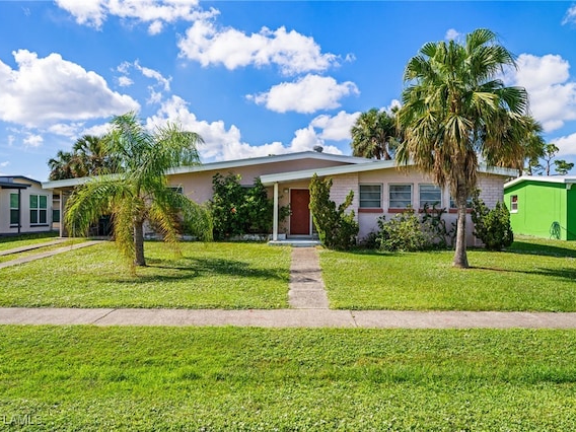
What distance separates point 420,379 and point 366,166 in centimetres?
1213

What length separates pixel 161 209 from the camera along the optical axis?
971cm

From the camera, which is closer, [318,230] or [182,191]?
[318,230]

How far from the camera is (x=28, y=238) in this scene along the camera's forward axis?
1794 centimetres

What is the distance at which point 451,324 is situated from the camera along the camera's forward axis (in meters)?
5.48

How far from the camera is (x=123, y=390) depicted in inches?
136

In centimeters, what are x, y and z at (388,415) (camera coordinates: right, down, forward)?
(81, 159, 304)

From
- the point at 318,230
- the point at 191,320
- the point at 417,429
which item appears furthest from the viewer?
the point at 318,230

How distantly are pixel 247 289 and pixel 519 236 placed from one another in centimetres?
2009

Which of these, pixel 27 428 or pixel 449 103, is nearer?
pixel 27 428

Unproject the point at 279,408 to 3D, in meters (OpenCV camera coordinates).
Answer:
(-0.07, 1.59, 3.15)

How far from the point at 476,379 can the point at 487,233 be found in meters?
11.7

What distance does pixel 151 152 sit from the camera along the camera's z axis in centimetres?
998

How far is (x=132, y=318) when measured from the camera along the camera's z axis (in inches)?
224

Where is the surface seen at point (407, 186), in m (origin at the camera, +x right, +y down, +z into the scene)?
(4.95, -1.24, 15.74)

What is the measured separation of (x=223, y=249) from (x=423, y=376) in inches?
425

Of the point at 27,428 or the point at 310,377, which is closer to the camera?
the point at 27,428

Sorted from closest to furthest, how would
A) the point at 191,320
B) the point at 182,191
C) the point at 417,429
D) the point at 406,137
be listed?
1. the point at 417,429
2. the point at 191,320
3. the point at 406,137
4. the point at 182,191

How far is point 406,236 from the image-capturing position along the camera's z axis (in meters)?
14.1

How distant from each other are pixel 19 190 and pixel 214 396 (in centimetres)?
2326

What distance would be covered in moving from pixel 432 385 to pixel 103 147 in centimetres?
1024

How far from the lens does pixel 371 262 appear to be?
11.2 meters

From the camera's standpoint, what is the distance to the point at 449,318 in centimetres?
572
